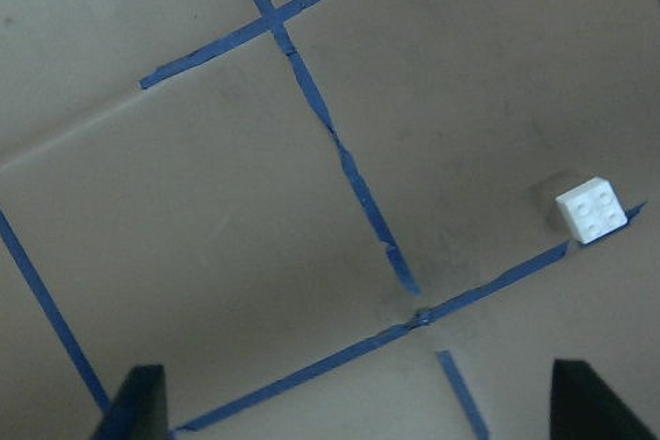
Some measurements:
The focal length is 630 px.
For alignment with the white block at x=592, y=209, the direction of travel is right.
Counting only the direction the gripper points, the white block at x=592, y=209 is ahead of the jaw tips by 0.265 meters.
